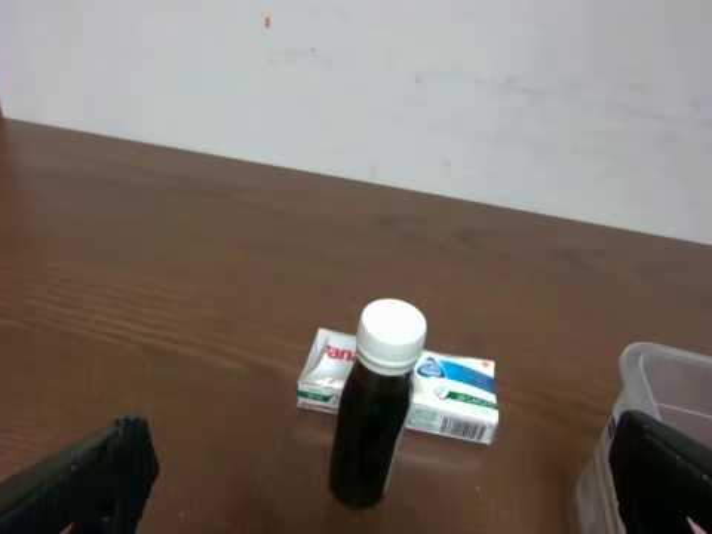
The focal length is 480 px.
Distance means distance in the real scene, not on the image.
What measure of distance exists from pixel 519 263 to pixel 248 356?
0.980 feet

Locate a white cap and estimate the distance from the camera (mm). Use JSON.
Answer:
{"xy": [392, 333], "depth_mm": 205}

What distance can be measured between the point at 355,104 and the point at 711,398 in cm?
46.3

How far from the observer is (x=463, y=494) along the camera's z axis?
10.45 inches

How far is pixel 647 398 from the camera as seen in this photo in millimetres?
203

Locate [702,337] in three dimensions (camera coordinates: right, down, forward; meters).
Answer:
(0.312, 0.063, 0.421)

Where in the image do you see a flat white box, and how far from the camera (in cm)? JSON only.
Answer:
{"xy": [450, 399], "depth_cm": 28.2}

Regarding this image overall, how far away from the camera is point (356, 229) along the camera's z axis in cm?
51.3

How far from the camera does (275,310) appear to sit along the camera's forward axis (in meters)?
0.384

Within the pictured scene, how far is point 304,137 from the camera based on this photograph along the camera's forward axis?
60.7cm

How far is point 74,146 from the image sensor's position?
0.610 m

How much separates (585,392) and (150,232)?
0.400 meters

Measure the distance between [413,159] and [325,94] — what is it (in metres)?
0.131

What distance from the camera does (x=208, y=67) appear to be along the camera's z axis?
0.583 meters

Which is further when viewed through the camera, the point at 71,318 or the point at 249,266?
the point at 249,266

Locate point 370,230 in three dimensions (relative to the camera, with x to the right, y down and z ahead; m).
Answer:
(0.015, -0.039, 0.513)

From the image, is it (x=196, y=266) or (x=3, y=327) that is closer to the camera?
(x=3, y=327)

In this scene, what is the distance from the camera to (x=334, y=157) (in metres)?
0.614

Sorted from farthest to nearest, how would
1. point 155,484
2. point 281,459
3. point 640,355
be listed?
point 281,459 > point 155,484 > point 640,355
